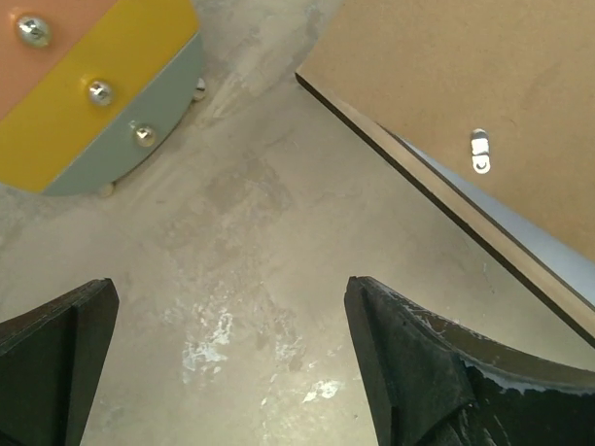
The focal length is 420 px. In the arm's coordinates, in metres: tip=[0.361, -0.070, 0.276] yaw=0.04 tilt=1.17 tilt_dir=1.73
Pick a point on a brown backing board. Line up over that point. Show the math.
Brown backing board: pixel (521, 59)
Spot straight below the gripper: (323, 329)
Error right in the image: about 0.131 m
Error up in the image: about 0.117 m
Image right, in the arm's axes = (cos(yaw), sin(yaw)) = (cos(0.04), sin(0.04)) = (0.999, 0.040)
Image up, in the arm's axes = (-sin(yaw), cos(yaw)) = (-0.040, 0.999)
Move = error right * image right + error up * image up = 0.131 * (0.999, 0.040) + 0.117 * (-0.040, 0.999) = (0.126, 0.122) m
Goal = tip + move = (0.361, -0.070) + (0.126, 0.122) = (0.487, 0.052) m
Length of the move = sqrt(0.126^2 + 0.122^2) = 0.175 m
Lined up already (within 0.02 m)? 0.175 >= 0.02, so no
